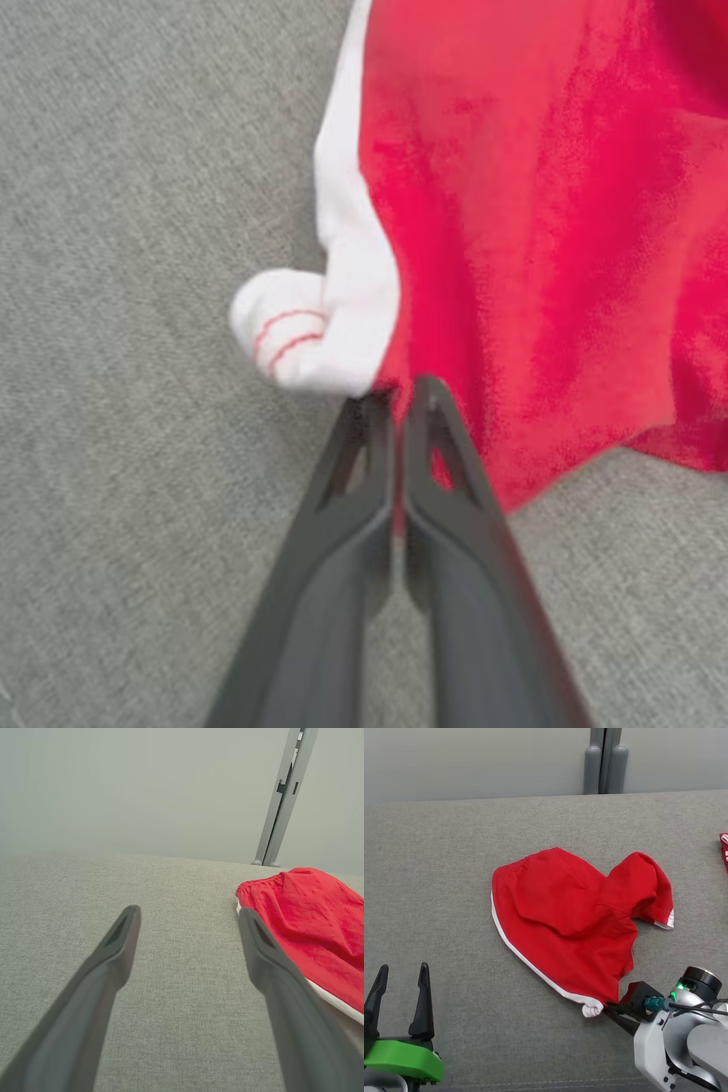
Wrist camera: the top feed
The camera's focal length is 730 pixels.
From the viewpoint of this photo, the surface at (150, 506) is 13.9 cm away.
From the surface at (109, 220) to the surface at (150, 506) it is 6.0 cm.
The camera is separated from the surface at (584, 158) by 14.0 cm.
